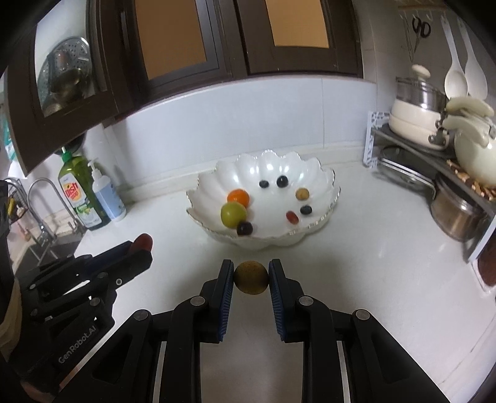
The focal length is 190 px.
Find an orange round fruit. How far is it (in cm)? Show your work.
Position in the image: (238, 195)
Endpoints: (229, 193), (249, 200)
Size in pixels = sqrt((249 - 229)**2 + (200 - 193)**2) = 21 px
Actual size ~ 4.3 cm
Distance from the camera = focal length * actual size / size in pixels = 190 * 4.3 / 21 = 38.9 cm
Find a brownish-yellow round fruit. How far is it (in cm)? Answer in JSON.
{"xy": [250, 274], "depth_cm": 11.2}
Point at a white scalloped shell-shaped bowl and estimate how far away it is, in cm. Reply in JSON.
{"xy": [269, 205], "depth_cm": 39.3}
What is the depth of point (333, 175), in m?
0.333
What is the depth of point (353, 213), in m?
0.345
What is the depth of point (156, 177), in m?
0.496
